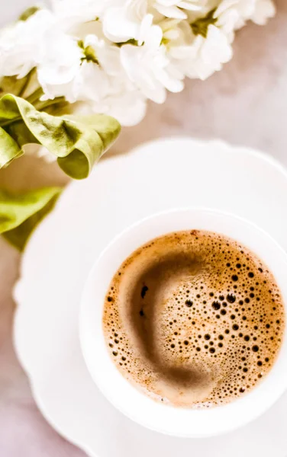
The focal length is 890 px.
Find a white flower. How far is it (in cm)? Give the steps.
Position in the image: (150, 65)
Endpoints: (149, 17), (162, 102)
Size in the image = √((162 - 149)² + (102 - 17)²) = 86 px
Physical size ≈ 3.1 cm
Depth = focal length × physical size / size in the image = 890 × 3.1 / 86 = 32.1 cm
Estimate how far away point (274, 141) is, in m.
0.373
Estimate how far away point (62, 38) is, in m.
0.315
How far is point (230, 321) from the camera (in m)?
0.353
